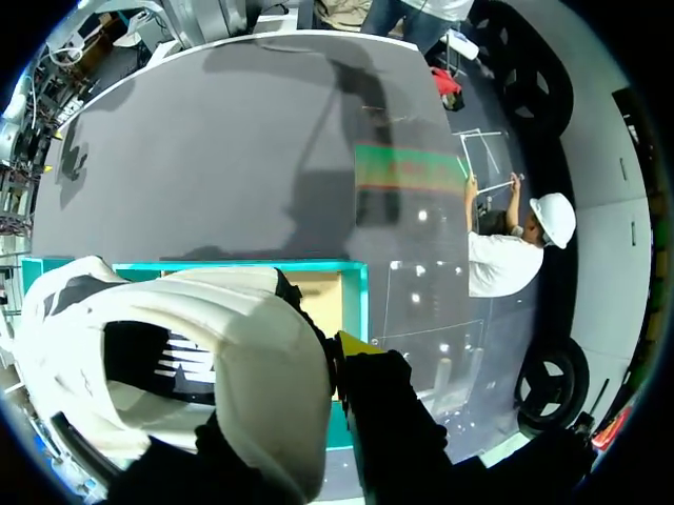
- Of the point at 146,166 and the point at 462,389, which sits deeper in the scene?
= point at 462,389
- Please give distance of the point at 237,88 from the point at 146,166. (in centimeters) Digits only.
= 27.3
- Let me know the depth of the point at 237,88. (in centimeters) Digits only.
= 37.6
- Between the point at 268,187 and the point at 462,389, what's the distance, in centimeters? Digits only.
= 65.9
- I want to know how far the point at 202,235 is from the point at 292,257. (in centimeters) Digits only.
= 17.6
